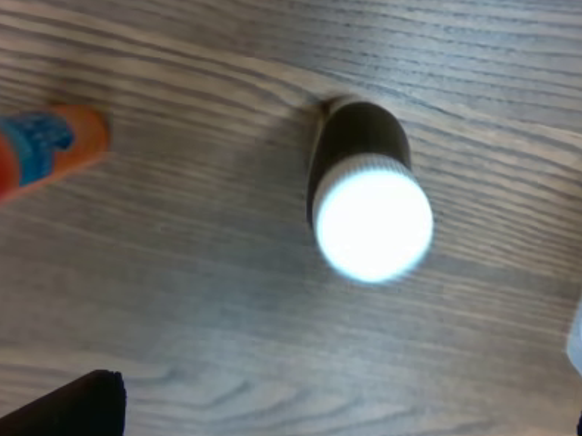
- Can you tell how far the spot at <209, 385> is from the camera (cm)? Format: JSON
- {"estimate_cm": 26.0}
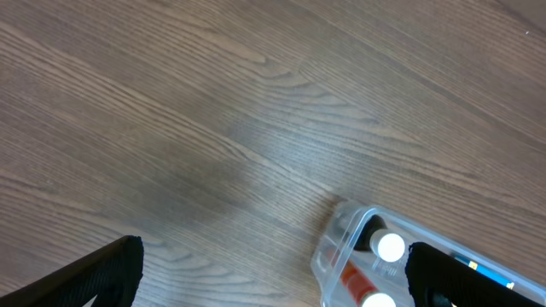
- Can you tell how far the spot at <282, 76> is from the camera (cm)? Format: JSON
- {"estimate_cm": 38.2}
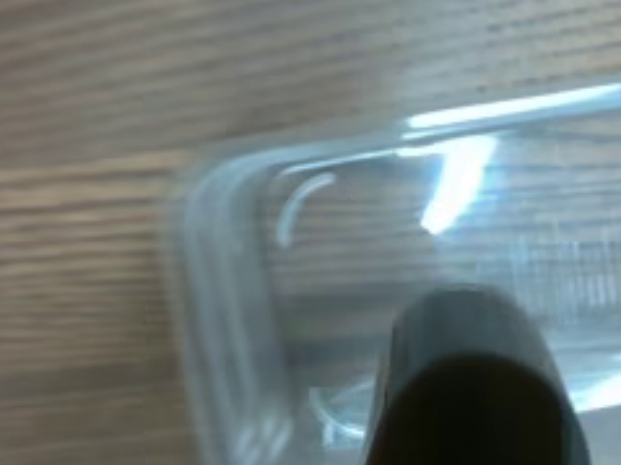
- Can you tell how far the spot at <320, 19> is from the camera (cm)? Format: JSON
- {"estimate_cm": 30.4}
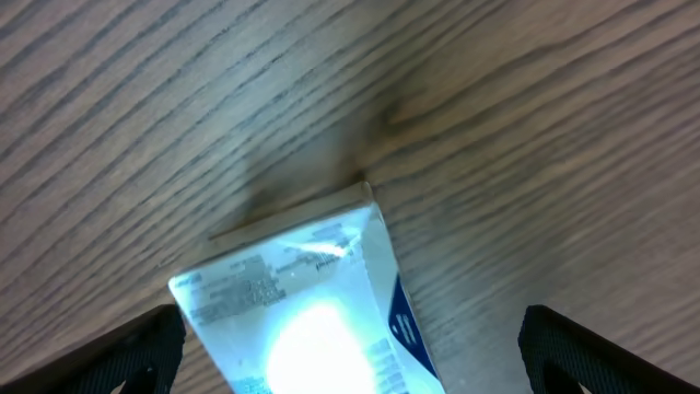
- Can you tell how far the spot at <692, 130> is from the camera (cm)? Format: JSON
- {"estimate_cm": 15.5}
